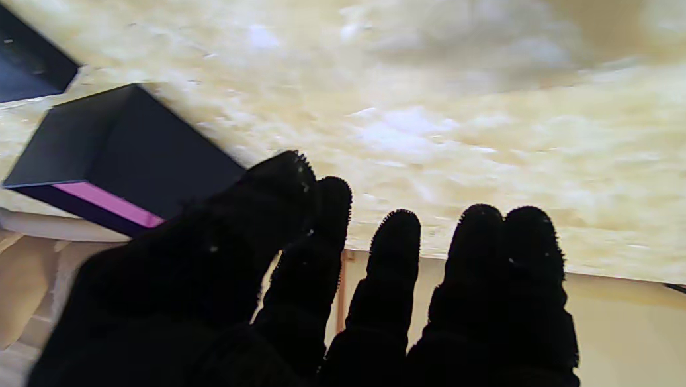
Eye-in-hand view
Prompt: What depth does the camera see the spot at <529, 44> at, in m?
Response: It's about 0.158 meters away.

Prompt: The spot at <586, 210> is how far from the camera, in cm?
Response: It's 27.6 centimeters away.

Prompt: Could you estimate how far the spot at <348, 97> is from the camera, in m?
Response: Looks like 0.215 meters.

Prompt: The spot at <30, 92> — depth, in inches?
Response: Somewhere near 9.2 inches.

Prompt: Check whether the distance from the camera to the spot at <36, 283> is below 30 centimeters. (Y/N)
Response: N.

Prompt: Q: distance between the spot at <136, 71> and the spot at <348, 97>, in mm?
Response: The distance is about 141 millimeters.

